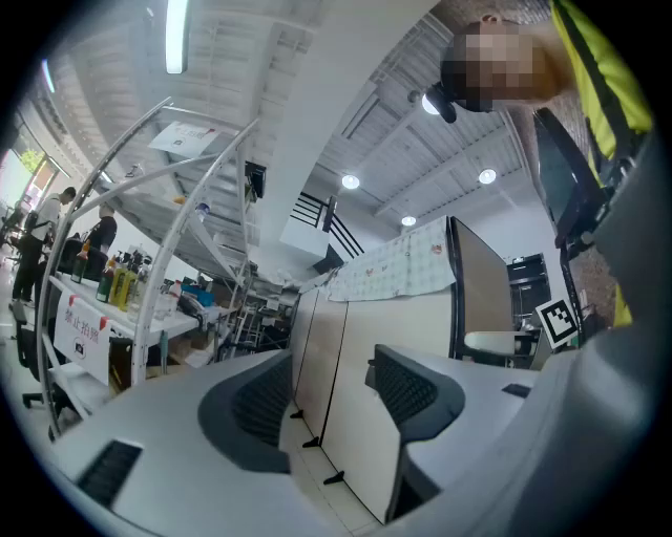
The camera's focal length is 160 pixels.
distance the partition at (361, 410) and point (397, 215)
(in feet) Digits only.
22.2
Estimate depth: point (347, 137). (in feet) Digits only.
12.0
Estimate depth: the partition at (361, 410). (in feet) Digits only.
2.6
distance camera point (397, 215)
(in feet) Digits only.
20.5
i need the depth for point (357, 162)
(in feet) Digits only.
14.3
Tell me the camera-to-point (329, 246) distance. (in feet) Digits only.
12.4
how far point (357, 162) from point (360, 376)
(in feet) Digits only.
17.5
